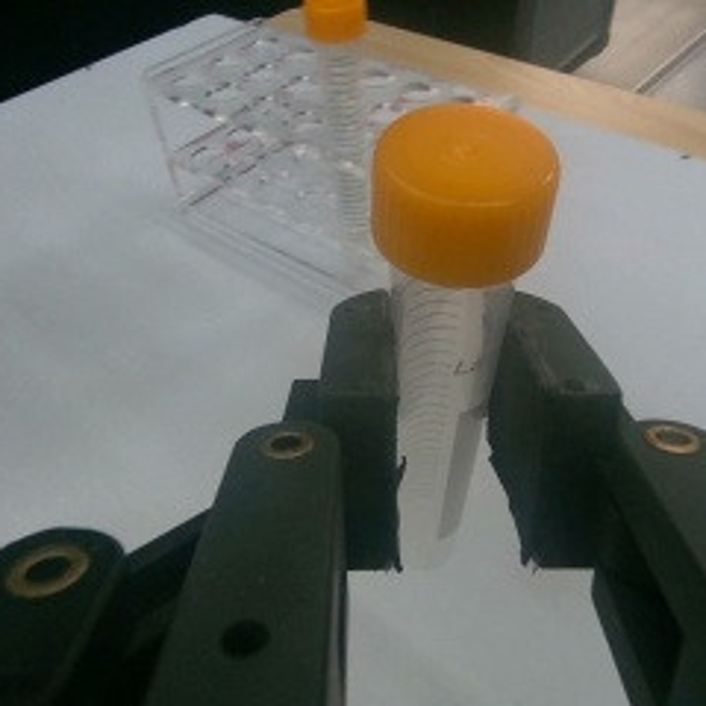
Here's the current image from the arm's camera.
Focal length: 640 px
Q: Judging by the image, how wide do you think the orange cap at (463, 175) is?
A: Around 1.9 cm
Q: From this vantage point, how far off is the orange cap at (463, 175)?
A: Around 6.3 cm
